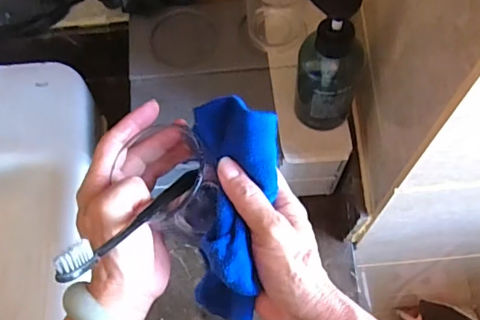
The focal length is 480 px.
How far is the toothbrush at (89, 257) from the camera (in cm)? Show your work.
Edges: (54, 276), (199, 171)
Real size across the line of sight ≈ 11.4 cm
Size in pixels = √((199 - 54)² + (276 - 171)²) = 179 px
Depth = focal length × real size / size in pixels = 480 × 11.4 / 179 = 30.6 cm
